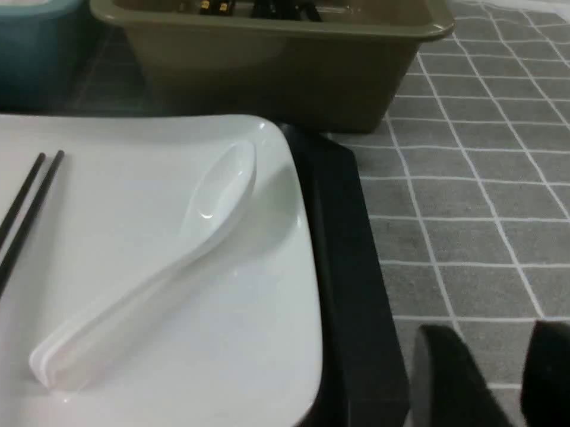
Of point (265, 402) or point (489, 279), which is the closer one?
point (265, 402)

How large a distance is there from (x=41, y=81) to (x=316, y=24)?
195 millimetres

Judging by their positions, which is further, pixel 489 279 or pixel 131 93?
pixel 131 93

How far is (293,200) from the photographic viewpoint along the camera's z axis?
1.070ft

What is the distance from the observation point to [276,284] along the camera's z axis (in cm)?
28.1

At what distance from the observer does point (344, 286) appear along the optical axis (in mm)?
258

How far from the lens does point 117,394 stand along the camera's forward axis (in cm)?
23.0

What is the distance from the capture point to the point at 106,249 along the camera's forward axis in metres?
0.294

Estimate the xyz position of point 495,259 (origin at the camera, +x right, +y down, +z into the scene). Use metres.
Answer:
(0.122, 0.027, 0.311)

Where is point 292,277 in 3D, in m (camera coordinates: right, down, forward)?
(0.004, 0.033, 0.280)

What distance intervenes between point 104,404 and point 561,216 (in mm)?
289

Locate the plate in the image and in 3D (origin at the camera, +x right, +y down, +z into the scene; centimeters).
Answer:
(102,195), at (-11.0, -1.1, 32.7)

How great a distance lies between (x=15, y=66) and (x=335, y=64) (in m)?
0.211

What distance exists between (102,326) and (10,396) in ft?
0.154

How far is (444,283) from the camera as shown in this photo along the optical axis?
29.5 cm

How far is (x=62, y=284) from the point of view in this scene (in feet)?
0.898

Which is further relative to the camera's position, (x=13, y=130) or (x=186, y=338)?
(x=13, y=130)

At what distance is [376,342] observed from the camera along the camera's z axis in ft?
0.761
